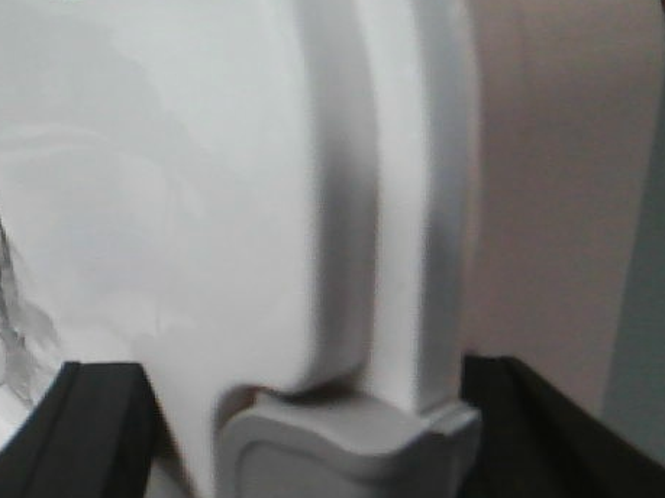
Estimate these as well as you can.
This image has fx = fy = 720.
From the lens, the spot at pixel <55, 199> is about 12 centimetres away.
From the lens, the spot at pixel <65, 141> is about 11 centimetres away.
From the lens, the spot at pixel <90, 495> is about 8 centimetres away.
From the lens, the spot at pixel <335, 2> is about 8 centimetres away.
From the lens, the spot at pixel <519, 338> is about 14 centimetres away.
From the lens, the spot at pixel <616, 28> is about 13 centimetres away.
